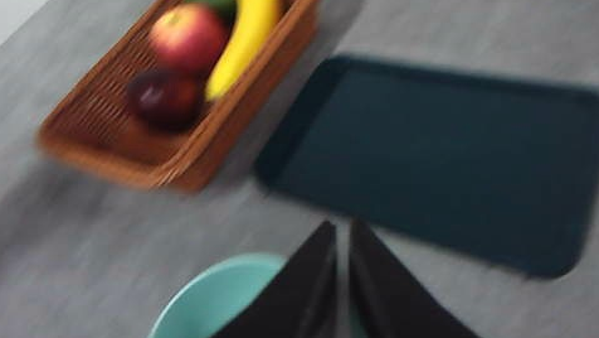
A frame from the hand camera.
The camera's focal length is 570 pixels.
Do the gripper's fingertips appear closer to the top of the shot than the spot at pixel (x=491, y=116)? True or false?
False

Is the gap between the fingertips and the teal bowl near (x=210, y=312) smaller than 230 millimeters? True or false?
False

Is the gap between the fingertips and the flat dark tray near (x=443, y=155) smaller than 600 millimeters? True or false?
True

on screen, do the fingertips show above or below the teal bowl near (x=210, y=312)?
Above

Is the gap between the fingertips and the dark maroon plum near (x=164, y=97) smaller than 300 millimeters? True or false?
False

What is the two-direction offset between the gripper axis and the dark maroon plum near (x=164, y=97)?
Left by 160 millimeters; down by 112 millimeters

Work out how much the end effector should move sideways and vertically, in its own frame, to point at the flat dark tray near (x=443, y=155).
Right by 81 millimeters; down by 128 millimeters

